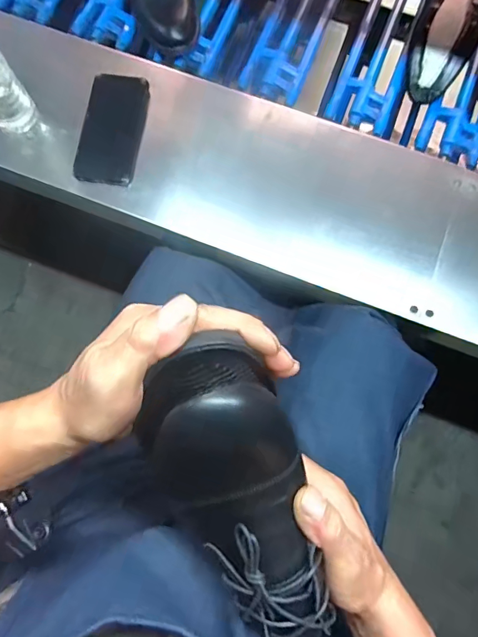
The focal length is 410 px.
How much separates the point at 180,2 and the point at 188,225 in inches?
14.11

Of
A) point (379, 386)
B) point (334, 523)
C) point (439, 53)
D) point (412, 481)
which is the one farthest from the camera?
point (412, 481)

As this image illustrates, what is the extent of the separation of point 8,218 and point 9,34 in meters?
0.957

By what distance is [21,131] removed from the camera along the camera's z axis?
0.591 meters

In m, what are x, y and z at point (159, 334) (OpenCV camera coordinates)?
(-0.039, 0.008, 0.203)

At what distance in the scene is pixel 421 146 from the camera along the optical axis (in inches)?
24.81

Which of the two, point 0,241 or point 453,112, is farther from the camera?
point 0,241

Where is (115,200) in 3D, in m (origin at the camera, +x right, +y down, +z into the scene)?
(-0.169, -0.162, 0.568)

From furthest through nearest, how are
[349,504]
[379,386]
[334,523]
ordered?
1. [379,386]
2. [349,504]
3. [334,523]

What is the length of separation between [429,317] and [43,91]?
24.69 inches

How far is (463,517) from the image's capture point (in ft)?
4.203

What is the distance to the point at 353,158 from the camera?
1.796ft

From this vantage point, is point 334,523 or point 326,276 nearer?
point 334,523

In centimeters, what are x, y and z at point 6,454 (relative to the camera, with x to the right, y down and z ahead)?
(-13.6, 8.0, 24.3)

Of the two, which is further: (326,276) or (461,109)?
(461,109)

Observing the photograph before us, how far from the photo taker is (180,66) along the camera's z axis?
668 mm

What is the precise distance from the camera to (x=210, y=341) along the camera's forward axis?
0.214m

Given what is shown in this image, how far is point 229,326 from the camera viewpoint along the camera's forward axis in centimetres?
22.3

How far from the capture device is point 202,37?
67.0cm

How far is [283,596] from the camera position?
24.7cm

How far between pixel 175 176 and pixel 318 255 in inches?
8.85

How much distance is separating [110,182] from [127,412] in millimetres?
435

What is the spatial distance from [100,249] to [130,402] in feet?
4.307
